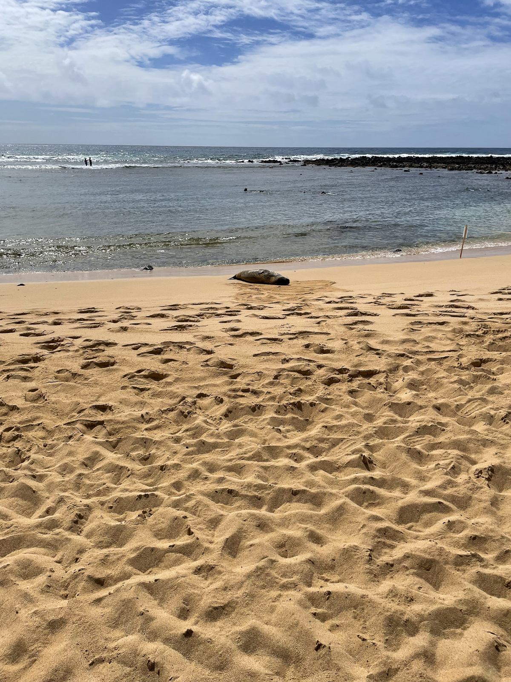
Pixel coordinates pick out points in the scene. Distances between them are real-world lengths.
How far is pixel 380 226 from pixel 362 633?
17.3 m

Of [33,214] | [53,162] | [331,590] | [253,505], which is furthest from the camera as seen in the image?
[53,162]

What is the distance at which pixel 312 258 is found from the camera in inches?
521

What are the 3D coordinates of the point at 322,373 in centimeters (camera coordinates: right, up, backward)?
(67, -32, -459)

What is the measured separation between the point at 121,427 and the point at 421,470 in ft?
7.67

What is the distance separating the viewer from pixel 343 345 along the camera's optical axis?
5.25 meters

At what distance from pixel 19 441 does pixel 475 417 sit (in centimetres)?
368

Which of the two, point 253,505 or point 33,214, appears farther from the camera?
point 33,214

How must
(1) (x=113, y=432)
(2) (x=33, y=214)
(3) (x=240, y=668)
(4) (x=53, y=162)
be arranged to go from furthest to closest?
1. (4) (x=53, y=162)
2. (2) (x=33, y=214)
3. (1) (x=113, y=432)
4. (3) (x=240, y=668)

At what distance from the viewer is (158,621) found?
220 centimetres

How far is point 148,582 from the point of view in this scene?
240cm

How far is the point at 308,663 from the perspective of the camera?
6.68 ft

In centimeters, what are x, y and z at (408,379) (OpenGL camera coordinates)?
(148, -37, -445)

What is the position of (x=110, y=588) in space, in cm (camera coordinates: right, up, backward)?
(-75, -128, -238)

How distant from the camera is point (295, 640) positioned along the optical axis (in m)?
2.12

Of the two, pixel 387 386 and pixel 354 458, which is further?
pixel 387 386

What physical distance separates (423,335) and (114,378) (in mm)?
3600

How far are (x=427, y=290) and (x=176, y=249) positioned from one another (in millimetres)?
7964

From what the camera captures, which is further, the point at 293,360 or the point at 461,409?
the point at 293,360

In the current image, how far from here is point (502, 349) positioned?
16.7 ft

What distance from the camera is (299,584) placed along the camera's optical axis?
2.40 metres

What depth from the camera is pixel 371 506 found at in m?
2.97

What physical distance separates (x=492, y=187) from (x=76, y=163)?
52316 millimetres
